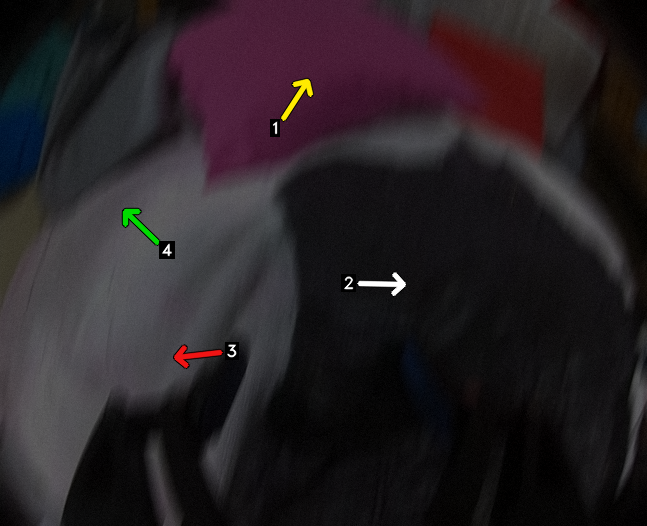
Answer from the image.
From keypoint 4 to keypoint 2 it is 28.7 centimetres.
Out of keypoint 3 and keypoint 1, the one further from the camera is keypoint 1.
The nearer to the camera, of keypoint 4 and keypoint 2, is keypoint 2.
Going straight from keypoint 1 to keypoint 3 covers 25.8 centimetres.
